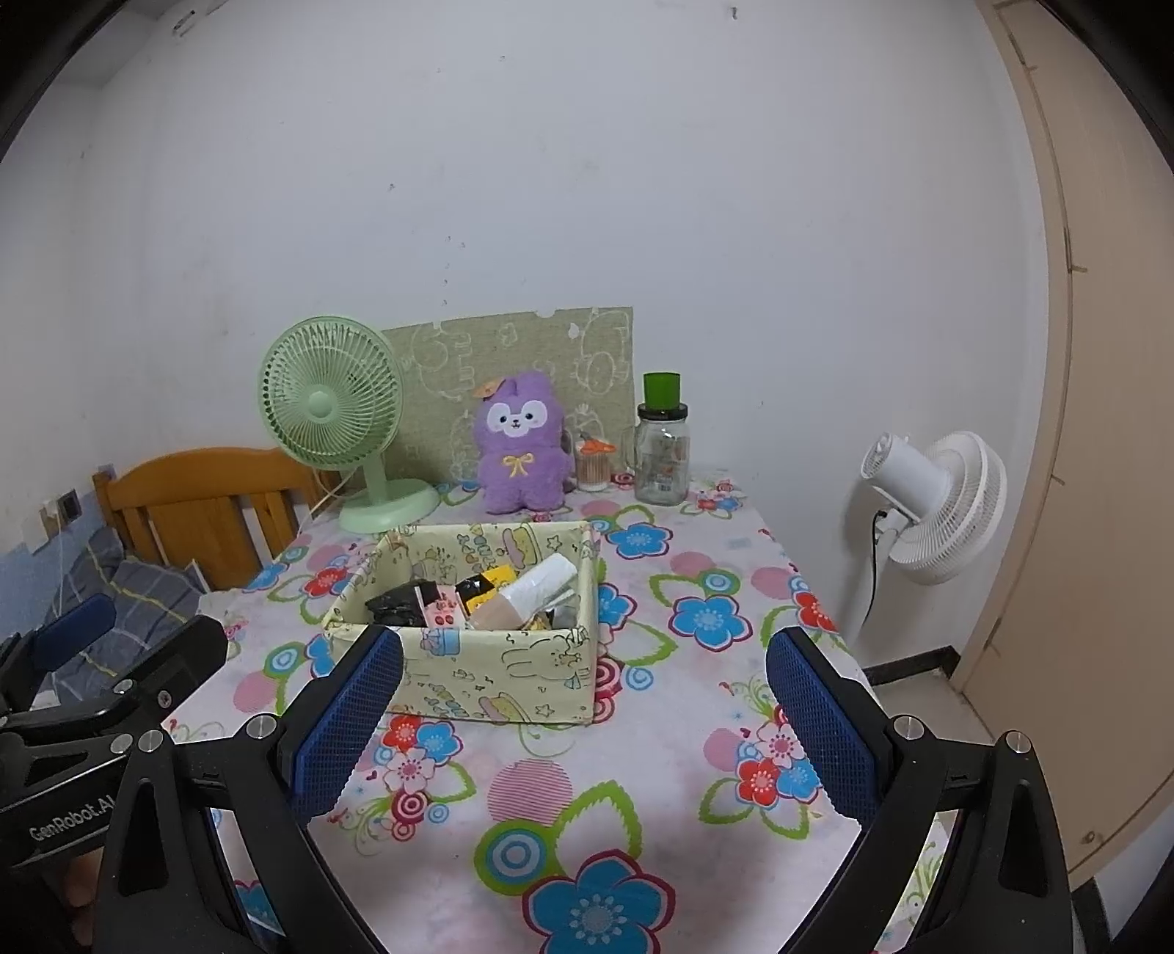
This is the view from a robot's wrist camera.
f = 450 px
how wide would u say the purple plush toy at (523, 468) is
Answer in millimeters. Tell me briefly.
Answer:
About 123 millimeters.
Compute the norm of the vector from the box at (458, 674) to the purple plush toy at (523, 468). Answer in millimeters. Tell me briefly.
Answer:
I get 388 millimeters.
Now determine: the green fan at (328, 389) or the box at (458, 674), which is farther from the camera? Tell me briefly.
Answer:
The green fan, I'd say.
